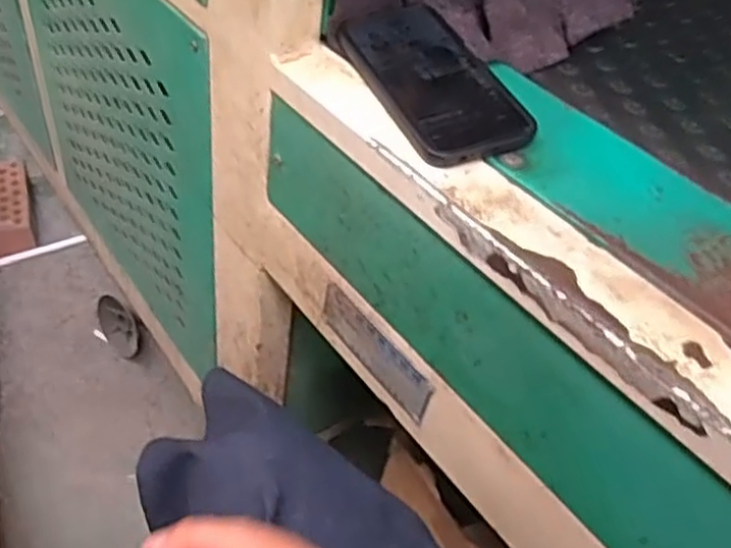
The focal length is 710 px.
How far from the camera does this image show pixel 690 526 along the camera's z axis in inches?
17.45

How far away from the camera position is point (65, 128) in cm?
114.9

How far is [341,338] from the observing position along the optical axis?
0.66 m

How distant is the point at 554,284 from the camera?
43.7 centimetres

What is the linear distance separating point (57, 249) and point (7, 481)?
1.780 ft

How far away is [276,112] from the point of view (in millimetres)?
583

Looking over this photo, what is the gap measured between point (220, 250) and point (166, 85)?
0.20 metres

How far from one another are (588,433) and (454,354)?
104 mm

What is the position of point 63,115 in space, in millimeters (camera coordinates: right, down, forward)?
(-515, -271, 1129)

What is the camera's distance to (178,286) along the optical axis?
39.60 inches

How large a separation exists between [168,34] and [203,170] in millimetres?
155

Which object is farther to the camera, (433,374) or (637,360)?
(433,374)

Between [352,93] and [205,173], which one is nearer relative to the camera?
[352,93]

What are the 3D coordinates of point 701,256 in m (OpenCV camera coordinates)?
(0.185, -0.013, 0.458)

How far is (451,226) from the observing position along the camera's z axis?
1.557 feet

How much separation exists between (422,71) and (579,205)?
5.75 inches

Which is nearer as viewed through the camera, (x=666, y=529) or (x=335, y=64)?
(x=666, y=529)

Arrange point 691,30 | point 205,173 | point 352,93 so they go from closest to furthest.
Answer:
1. point 352,93
2. point 691,30
3. point 205,173

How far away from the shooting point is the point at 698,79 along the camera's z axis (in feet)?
2.04

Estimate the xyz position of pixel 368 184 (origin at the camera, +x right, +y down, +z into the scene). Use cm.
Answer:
(-0.1, -6.6, 52.8)

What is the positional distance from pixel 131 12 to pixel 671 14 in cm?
51.4

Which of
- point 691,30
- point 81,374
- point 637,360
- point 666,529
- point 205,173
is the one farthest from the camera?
point 81,374

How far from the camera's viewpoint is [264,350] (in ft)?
2.81
